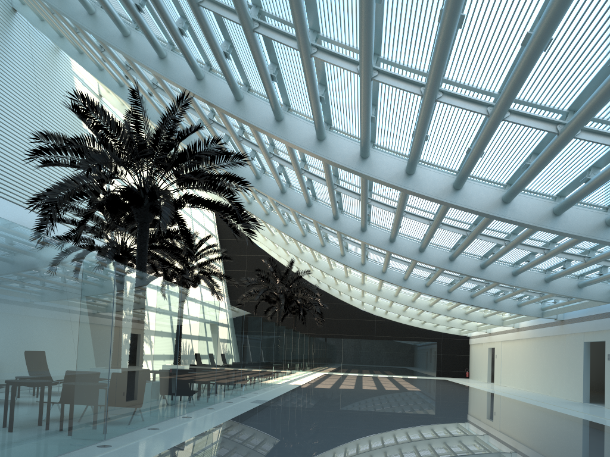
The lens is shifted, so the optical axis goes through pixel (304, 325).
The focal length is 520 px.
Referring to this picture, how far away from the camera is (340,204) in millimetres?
16006

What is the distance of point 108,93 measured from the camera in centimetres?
2411

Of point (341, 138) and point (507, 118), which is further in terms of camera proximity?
point (341, 138)

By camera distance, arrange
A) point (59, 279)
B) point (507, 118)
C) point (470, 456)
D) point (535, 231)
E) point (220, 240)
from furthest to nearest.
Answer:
point (220, 240) > point (535, 231) > point (470, 456) > point (507, 118) > point (59, 279)

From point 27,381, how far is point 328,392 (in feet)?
48.1

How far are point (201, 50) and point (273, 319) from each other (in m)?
31.7

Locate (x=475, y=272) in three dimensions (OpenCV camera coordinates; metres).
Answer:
(5.21, -1.60, 15.86)

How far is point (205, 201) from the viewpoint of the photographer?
11251 mm

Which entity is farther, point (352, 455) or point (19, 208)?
point (19, 208)

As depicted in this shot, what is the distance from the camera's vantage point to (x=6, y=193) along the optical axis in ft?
52.1

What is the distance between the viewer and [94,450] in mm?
6852

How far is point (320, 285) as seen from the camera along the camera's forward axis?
40894 mm

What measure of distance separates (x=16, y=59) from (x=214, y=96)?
11.5 metres

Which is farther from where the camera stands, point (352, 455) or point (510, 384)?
point (510, 384)

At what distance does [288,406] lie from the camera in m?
14.1

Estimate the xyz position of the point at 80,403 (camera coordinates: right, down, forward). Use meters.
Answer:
(-2.98, 1.04, 6.89)

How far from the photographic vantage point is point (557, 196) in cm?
989

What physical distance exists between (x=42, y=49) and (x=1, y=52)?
311 centimetres

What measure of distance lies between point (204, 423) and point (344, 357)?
3006 cm

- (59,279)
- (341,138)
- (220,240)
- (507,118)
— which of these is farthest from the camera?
(220,240)

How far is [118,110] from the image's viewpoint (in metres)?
26.0

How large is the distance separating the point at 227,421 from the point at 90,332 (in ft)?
13.6

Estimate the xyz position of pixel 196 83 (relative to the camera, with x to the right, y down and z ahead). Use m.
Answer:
(-2.25, -5.02, 10.75)
